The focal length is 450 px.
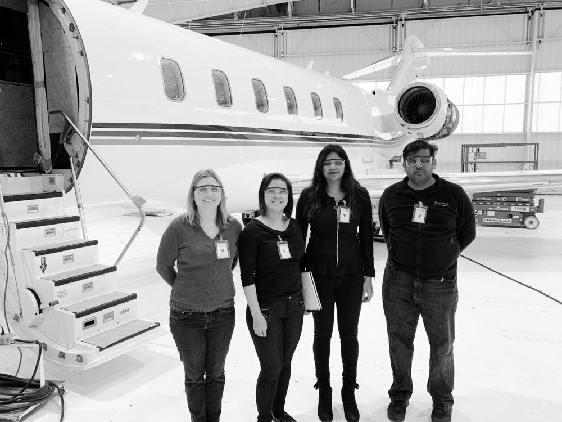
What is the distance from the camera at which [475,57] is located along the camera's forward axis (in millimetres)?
21609

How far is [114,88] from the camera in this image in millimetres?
4676

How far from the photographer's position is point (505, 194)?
1303 centimetres

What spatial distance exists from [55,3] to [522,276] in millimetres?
7408

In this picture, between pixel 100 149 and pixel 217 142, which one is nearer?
pixel 100 149

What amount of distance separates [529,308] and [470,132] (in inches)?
739

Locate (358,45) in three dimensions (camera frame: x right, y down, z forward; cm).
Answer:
(380, -813, 2222)

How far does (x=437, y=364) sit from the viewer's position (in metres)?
3.22

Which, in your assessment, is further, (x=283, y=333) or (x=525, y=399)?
(x=525, y=399)

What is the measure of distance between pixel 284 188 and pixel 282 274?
0.55 metres

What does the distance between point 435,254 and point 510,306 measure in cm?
337

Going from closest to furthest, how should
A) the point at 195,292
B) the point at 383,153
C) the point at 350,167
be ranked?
the point at 195,292 < the point at 350,167 < the point at 383,153

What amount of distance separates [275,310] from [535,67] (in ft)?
76.8

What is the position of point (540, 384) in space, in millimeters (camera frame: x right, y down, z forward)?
(2181, 1453, 3801)

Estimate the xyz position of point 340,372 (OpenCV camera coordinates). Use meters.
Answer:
(0.54, 1.46, 4.09)

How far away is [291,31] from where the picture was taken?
74.0 feet

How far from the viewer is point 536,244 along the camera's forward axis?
1015cm

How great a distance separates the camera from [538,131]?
2173 cm

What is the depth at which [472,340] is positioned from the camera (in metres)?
4.71

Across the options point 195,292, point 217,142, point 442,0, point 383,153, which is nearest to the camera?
point 195,292

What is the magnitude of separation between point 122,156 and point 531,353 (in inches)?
183

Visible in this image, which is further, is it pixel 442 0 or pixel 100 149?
pixel 442 0

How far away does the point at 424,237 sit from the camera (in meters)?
3.15
